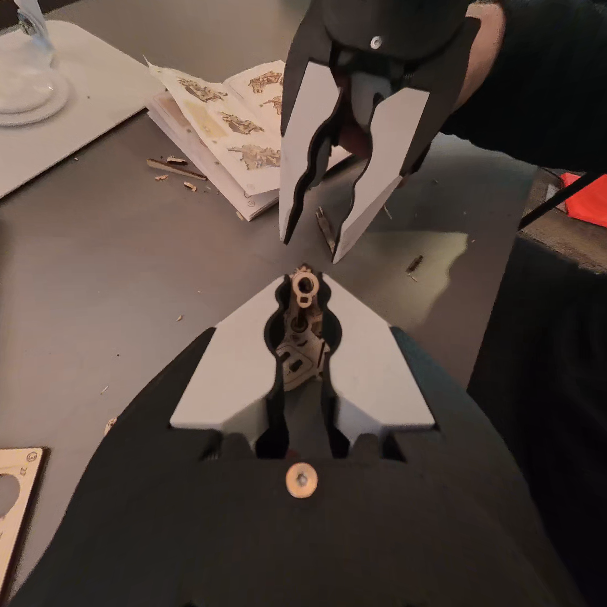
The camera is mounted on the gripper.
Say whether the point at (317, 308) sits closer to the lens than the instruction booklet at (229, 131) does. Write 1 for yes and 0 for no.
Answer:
1
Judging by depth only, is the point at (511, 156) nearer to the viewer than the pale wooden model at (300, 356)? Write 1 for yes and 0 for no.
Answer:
0
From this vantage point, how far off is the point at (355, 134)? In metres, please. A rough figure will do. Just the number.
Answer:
0.19
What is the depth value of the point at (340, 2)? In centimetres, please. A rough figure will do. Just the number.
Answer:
13
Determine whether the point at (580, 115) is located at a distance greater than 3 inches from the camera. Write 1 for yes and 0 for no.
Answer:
1
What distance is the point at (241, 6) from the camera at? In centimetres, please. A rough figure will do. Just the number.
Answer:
35
